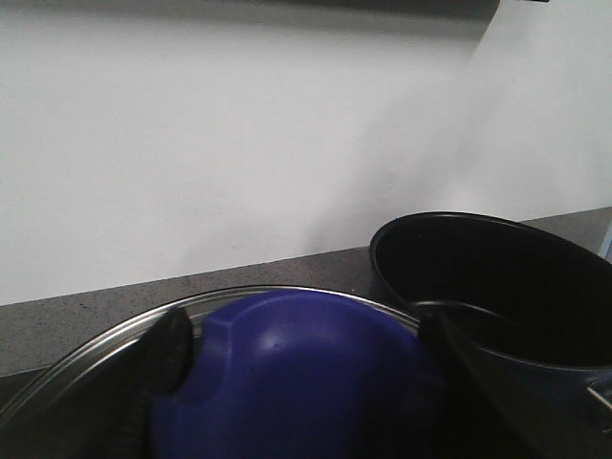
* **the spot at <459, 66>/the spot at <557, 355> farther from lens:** the spot at <459, 66>
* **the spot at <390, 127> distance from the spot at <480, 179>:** 18.1cm
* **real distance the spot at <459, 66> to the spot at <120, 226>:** 40.8cm
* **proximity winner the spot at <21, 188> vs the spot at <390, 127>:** the spot at <21, 188>
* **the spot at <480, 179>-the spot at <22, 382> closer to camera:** the spot at <22, 382>
